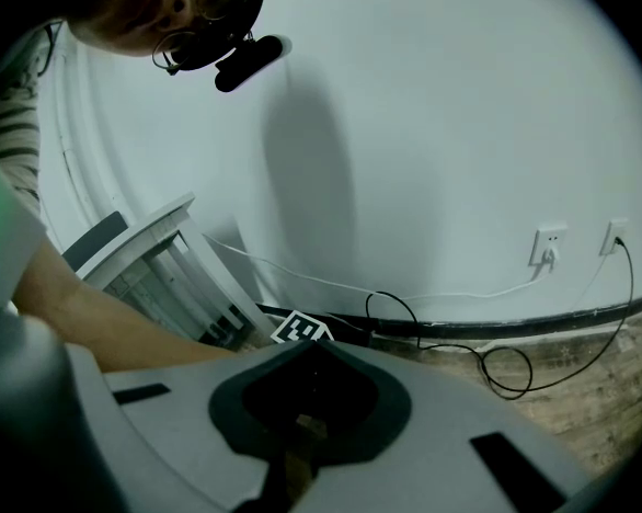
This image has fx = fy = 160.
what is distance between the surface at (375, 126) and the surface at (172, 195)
96.8 cm
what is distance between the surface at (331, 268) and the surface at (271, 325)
35.1 cm
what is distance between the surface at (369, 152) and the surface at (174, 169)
79.5 cm
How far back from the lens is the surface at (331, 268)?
51.4 cm
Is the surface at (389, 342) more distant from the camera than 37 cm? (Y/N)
Y
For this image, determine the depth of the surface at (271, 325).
62.2 cm
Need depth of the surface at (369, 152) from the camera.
28.4 cm
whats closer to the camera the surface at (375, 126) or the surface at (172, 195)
the surface at (375, 126)
